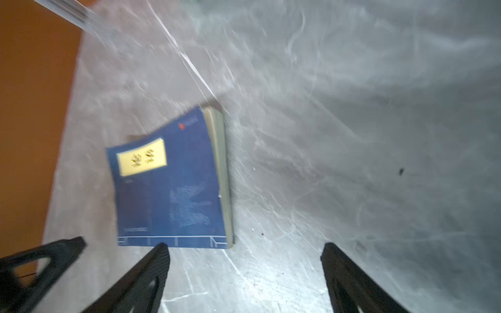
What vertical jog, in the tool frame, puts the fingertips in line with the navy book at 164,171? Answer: 2.7 centimetres down
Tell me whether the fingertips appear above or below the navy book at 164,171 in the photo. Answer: Below
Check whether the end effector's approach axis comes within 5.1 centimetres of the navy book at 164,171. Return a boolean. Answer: False
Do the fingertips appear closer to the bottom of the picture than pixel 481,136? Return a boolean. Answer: True
